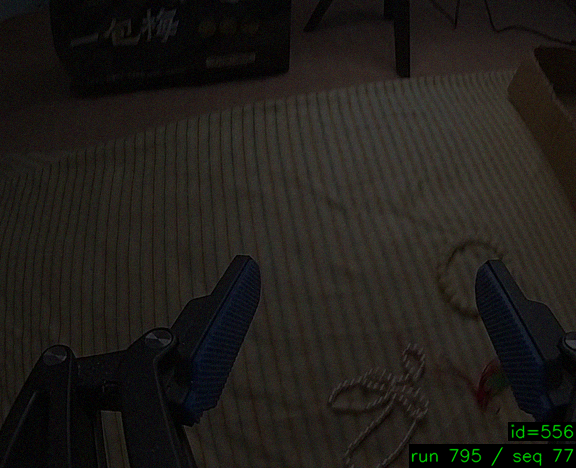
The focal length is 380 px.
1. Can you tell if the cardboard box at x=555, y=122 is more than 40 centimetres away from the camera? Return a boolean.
False
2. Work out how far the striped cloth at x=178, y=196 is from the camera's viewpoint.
27.7 centimetres
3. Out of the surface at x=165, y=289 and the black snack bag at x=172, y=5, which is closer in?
The surface at x=165, y=289
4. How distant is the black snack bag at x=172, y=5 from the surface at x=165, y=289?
24.2 centimetres
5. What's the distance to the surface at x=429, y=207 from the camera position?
27.0 centimetres
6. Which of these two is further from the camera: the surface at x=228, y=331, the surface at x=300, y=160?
The surface at x=300, y=160
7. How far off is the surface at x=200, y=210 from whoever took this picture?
27.2 centimetres
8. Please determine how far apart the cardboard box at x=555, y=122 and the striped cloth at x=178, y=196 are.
31.4 centimetres
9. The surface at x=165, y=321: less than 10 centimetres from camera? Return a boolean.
False
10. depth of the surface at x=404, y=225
26.3 centimetres
